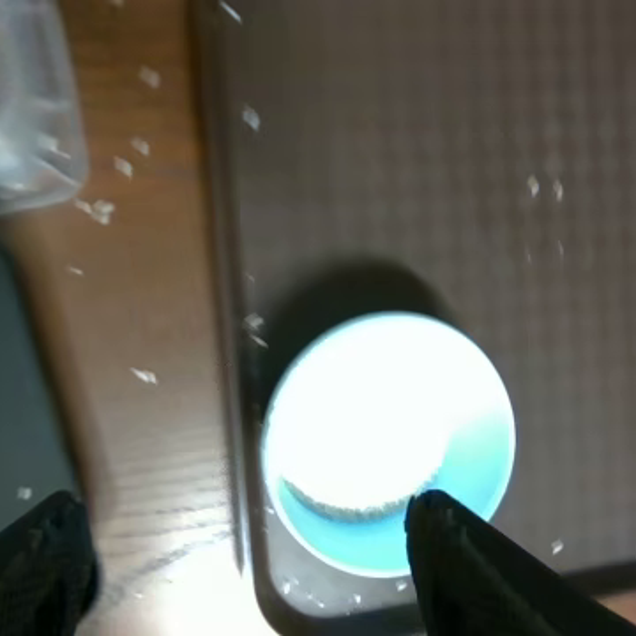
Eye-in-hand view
If the arm reached for the image centre instead of the brown serving tray seen at [446, 184], which way would it be off from the brown serving tray seen at [446, 184], left or right? left
Sorting detections by x descending, would the brown serving tray seen at [446, 184] come before or after an object sitting exactly at the image centre? before
